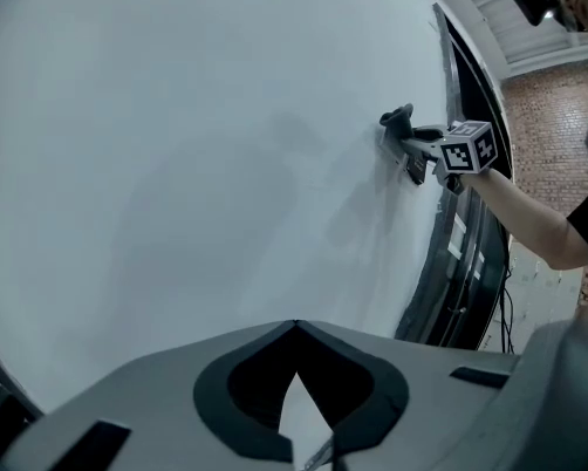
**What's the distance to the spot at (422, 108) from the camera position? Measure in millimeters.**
The spot at (422, 108) sits about 406 mm away.

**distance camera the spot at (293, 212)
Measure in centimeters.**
Looks like 29.7 cm.

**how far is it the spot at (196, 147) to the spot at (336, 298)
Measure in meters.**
It's about 0.373 m.

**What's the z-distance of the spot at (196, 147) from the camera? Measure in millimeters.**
It's 230 mm away.

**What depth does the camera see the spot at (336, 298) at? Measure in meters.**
0.351 m or so.

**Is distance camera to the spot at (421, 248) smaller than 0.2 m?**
Nope.

